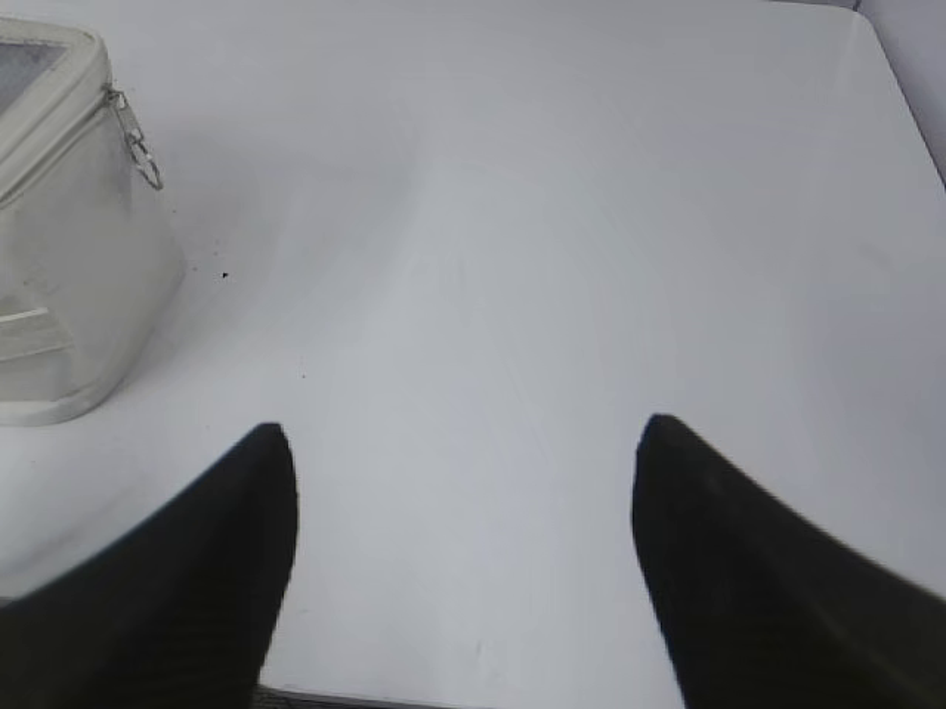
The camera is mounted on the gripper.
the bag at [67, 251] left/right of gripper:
left
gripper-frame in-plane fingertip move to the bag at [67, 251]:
left by 174 mm and down by 30 mm
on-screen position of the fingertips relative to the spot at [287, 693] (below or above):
above
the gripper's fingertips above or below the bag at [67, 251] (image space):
below
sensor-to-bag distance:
325 mm
